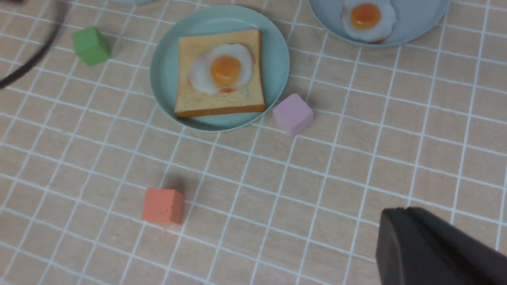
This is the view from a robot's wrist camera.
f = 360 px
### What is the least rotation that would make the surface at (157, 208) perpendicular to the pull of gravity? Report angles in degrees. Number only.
2

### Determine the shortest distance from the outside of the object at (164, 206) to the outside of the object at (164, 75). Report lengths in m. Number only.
0.09

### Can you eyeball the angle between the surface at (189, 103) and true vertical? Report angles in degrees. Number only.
89

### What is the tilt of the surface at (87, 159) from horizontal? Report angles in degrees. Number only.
0

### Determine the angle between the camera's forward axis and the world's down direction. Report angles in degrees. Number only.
20

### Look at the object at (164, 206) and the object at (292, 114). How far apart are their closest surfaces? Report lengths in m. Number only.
0.14

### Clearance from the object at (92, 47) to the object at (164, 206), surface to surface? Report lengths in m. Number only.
0.21

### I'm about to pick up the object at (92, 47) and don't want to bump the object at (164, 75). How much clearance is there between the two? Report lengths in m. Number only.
0.07

